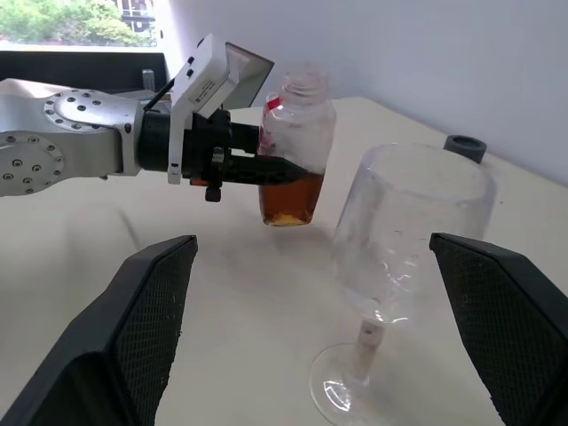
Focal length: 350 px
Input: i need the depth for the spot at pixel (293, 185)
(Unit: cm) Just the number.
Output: 32.1
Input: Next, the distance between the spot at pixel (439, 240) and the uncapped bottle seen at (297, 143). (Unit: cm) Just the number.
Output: 20.7
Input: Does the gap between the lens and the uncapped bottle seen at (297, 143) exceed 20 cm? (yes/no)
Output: yes
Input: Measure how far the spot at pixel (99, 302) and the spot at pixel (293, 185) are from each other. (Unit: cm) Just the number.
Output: 26.3
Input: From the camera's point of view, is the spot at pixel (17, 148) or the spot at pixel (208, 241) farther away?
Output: spot at pixel (208, 241)
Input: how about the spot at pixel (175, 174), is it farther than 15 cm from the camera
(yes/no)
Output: yes
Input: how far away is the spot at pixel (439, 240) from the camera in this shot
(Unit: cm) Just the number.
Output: 10.1
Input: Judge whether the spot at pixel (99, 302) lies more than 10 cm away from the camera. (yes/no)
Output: no
